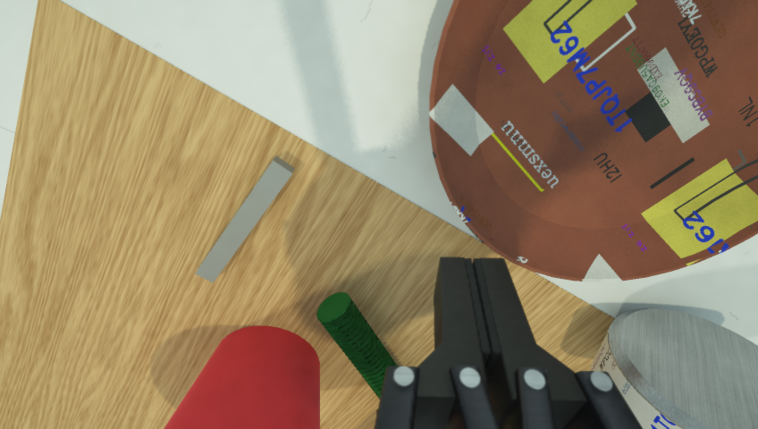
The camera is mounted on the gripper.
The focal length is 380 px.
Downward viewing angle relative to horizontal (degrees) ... 61
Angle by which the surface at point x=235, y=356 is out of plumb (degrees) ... 8
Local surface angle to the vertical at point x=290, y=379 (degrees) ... 8
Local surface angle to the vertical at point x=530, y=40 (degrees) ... 90
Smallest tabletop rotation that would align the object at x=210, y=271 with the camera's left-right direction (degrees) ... 52
